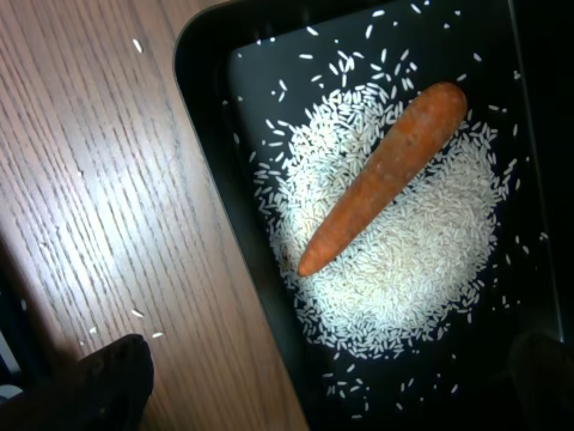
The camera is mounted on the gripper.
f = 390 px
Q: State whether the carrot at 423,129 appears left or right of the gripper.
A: right
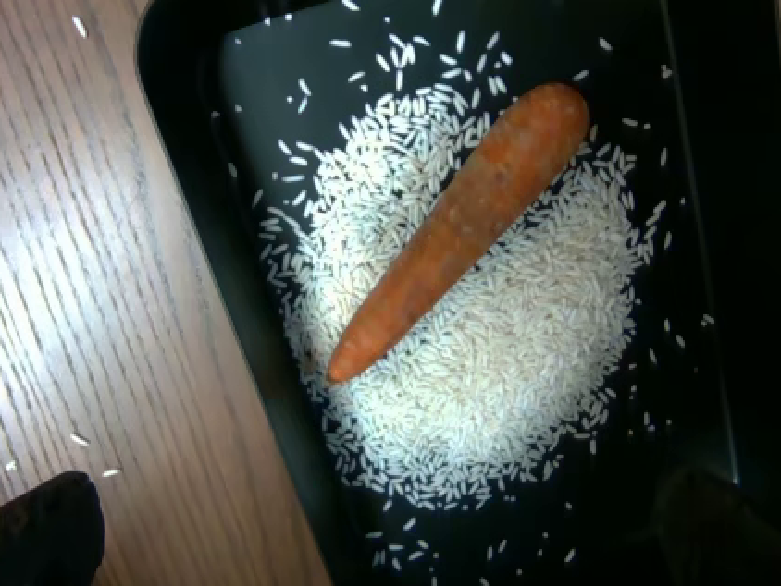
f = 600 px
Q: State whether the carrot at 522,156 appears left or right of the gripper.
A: right
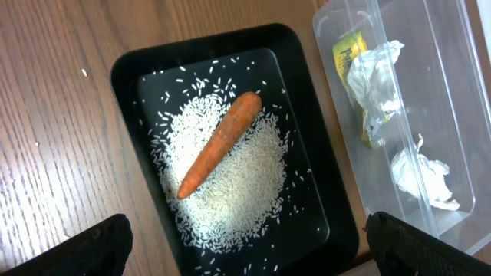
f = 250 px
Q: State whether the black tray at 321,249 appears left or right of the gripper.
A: right
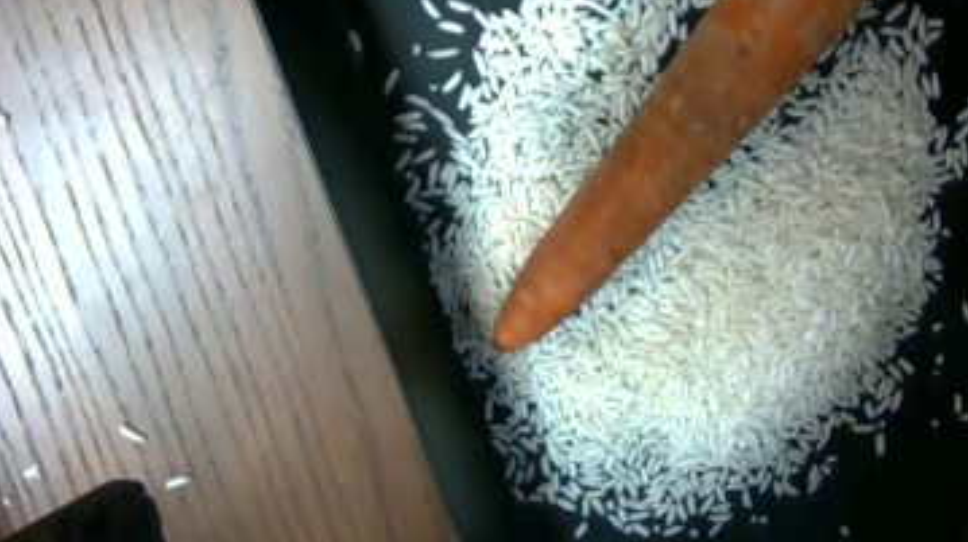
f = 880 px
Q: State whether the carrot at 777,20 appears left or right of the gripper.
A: right
